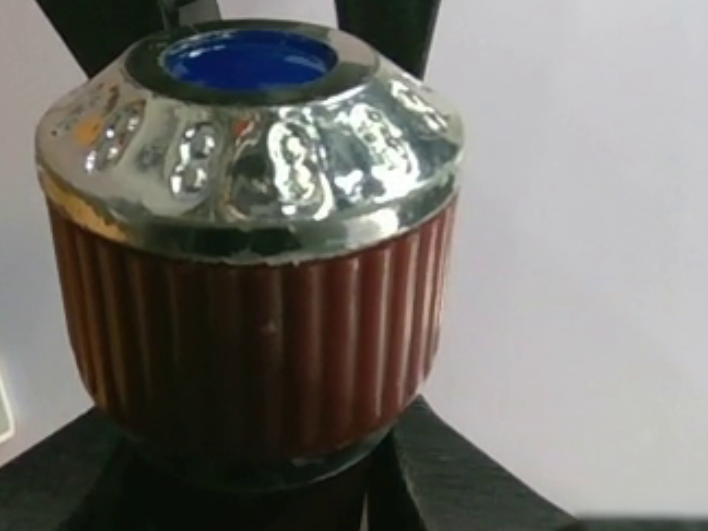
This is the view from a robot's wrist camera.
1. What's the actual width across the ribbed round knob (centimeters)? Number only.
3.3
